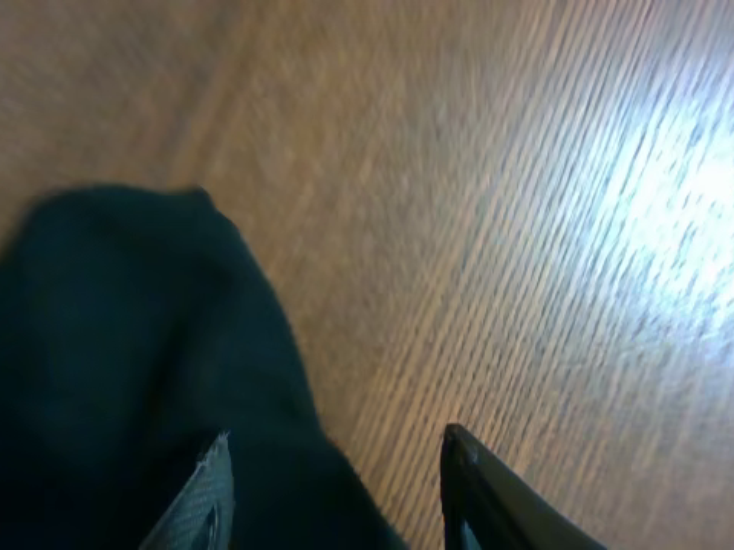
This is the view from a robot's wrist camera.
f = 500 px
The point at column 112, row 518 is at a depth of 12.0 centimeters.
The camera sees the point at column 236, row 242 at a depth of 13.1 centimeters.
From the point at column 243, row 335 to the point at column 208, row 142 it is 5.4 centimeters.
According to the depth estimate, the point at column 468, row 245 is 13.5 centimeters from the camera.
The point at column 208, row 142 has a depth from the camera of 13.5 centimeters.
